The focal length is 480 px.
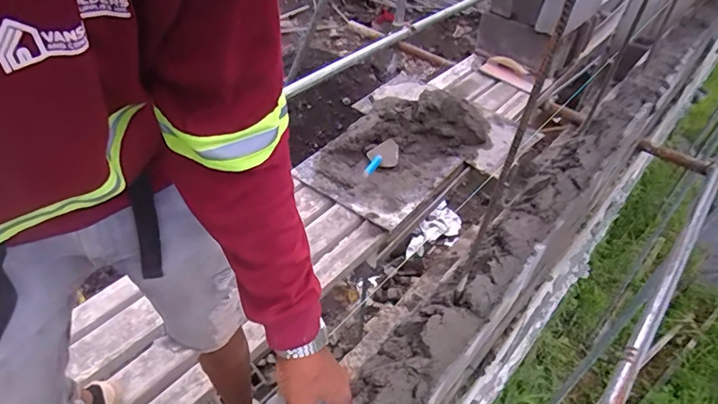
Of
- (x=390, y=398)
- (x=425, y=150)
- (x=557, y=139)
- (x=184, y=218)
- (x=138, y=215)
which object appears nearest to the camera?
(x=138, y=215)

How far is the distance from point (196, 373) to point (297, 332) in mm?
847

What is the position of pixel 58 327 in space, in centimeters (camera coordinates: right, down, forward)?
(-38.8, 16.2, 61.5)

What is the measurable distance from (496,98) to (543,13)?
40.7 cm

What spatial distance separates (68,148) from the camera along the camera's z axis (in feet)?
1.02

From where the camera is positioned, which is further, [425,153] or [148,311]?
[425,153]

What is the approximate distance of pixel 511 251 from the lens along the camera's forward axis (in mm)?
991

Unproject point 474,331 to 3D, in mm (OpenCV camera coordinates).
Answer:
(222, 248, 913)

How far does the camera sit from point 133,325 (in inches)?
51.89

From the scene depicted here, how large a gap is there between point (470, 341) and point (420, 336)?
122 millimetres

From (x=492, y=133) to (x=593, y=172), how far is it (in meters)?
0.71

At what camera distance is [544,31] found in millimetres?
2139

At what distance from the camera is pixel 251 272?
48.8 cm

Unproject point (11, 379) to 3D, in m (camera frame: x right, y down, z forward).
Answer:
(-0.415, 0.211, 0.567)

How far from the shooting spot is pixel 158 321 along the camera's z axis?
133.8 cm

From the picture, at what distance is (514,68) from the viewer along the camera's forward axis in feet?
7.31

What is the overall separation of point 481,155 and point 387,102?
1.531 feet

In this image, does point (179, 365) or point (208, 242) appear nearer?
point (208, 242)

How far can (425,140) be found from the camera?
180.5cm

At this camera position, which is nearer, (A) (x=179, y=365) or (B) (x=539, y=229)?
(B) (x=539, y=229)

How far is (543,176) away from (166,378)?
1.08 meters

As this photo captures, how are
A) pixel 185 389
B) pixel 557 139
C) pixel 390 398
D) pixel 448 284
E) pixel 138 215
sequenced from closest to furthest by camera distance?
pixel 138 215
pixel 390 398
pixel 448 284
pixel 185 389
pixel 557 139

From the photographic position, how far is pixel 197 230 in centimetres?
63.7
